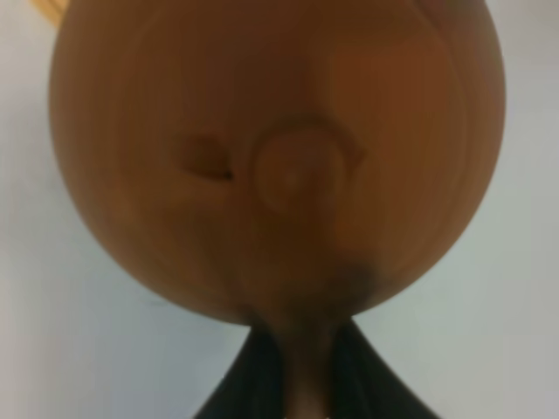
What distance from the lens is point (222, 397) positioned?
0.086 m

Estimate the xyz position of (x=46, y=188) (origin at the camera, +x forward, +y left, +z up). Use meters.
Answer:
(0.201, 0.087, 0.009)

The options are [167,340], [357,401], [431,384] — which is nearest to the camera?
[357,401]

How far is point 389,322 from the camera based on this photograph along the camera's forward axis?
1.129ft

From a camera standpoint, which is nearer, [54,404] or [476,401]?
[54,404]

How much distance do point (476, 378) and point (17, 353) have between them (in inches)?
13.31

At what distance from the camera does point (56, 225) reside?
20.7 centimetres

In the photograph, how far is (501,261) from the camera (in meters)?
0.407

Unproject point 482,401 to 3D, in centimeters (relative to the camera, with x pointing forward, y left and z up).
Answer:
(42.8, -16.5, -15.2)

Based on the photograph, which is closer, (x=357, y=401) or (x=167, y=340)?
(x=357, y=401)

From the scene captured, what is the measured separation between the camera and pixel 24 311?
0.208 metres

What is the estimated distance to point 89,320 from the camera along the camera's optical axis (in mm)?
225

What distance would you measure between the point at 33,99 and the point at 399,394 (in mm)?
165

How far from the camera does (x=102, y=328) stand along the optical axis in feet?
0.753

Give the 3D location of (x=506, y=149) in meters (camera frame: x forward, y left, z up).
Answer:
(0.381, -0.164, 0.045)

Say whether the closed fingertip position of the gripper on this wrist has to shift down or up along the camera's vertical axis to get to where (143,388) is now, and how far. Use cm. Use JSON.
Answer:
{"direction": "down", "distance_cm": 5.2}

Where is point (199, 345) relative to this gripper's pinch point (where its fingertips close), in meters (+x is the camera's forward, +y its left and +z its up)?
(0.141, 0.043, -0.035)

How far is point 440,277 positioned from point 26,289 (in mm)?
265

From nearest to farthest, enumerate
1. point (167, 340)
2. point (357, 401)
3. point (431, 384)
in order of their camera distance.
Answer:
1. point (357, 401)
2. point (167, 340)
3. point (431, 384)

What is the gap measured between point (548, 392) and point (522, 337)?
83 mm

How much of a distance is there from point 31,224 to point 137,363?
0.083 metres

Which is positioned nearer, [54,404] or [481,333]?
[54,404]

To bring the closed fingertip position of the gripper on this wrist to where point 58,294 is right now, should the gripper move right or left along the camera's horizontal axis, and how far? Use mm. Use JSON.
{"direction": "left", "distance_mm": 93}

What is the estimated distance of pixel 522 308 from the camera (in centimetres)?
43.8

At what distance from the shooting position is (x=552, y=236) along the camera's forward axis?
0.441m

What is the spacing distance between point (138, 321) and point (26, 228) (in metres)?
0.066

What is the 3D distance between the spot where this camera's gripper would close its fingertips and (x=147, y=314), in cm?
13.7
